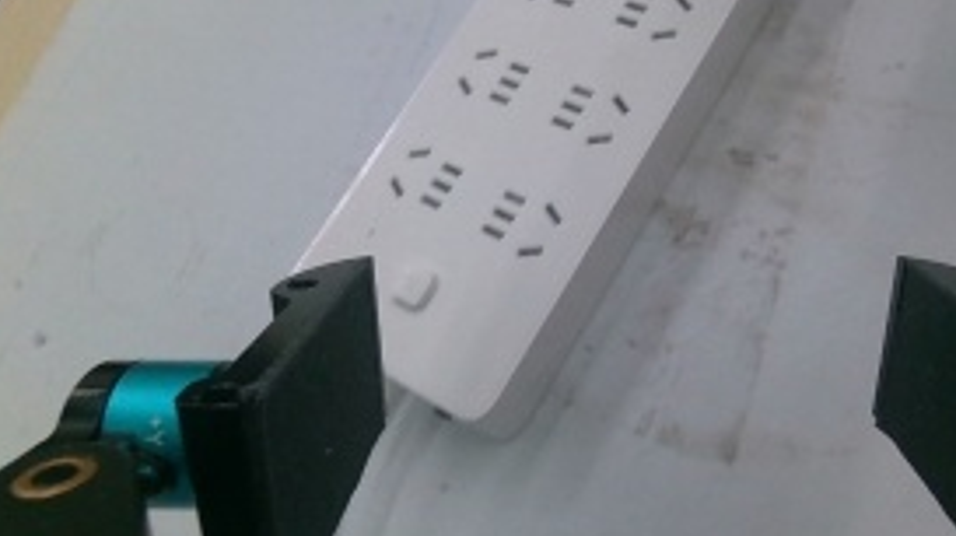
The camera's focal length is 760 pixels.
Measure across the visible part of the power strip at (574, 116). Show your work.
Real size ~ 9.0 cm
Opposite edges: (450, 43), (670, 173)
Apparent size = sqrt((670 - 450)**2 + (173 - 43)**2) = 256 px
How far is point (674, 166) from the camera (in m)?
0.257
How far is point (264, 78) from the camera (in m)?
0.324
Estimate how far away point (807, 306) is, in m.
0.233
